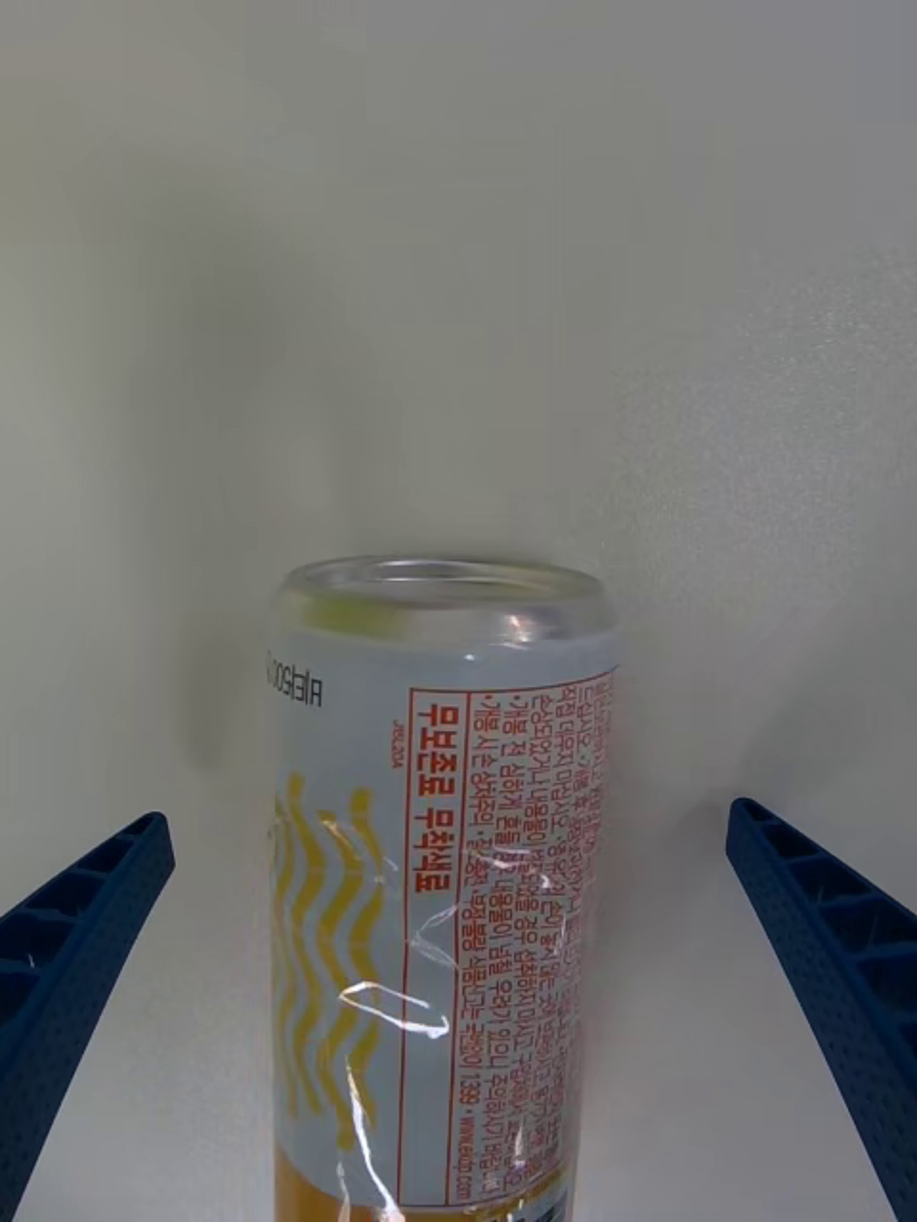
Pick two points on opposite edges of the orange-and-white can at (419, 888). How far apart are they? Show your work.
True size ≈ 4.5 cm
Endpoints: (274, 888), (591, 888)
Apparent size = 591 - 274 = 317 px
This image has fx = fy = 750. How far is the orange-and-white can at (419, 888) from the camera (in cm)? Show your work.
Depth = focal length × true size / apparent size = 750 × 4.5 / 317 = 10.6 cm
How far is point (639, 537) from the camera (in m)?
0.133
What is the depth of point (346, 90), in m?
0.123
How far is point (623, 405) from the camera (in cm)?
12.9
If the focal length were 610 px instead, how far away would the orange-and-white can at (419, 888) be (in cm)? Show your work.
Depth = focal length × true size / apparent size = 610 × 4.5 / 317 = 8.7 cm
